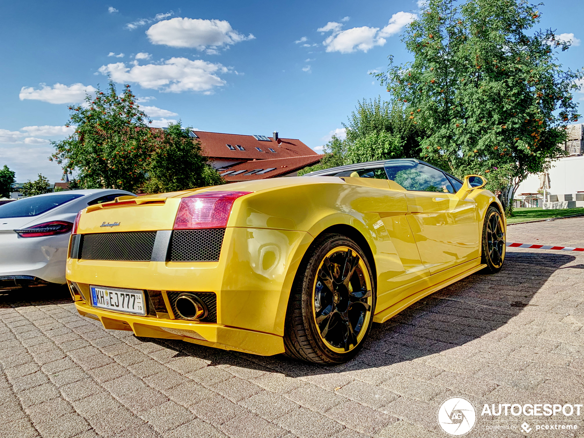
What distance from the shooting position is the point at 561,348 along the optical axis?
245 centimetres

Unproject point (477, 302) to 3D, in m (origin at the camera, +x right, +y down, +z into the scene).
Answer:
(1.66, 0.75, 3.53)

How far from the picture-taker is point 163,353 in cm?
271

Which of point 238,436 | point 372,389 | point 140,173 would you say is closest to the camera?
point 238,436

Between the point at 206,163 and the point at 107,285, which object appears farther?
the point at 206,163

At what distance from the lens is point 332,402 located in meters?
1.93

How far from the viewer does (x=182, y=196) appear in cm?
217

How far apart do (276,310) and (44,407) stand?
1.28 meters

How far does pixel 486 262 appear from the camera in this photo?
455 cm

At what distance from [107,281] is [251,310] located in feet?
3.06

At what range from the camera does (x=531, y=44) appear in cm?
1695

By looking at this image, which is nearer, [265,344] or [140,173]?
[265,344]

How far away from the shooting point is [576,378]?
80.5 inches

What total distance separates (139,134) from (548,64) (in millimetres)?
18192

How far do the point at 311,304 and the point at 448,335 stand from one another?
1.20 meters

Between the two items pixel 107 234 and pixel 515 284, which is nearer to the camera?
pixel 107 234

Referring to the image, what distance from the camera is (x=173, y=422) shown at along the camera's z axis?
5.91 ft

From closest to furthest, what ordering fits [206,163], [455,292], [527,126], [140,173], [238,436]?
[238,436] → [455,292] → [527,126] → [140,173] → [206,163]

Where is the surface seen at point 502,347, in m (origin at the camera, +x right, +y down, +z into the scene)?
(1.32, 0.81, 2.48)

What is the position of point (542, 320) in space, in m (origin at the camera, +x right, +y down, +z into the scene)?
(1.89, 0.77, 2.97)

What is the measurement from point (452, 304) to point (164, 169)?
25.3m

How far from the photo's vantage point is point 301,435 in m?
1.66

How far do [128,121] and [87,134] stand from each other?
6.49 ft
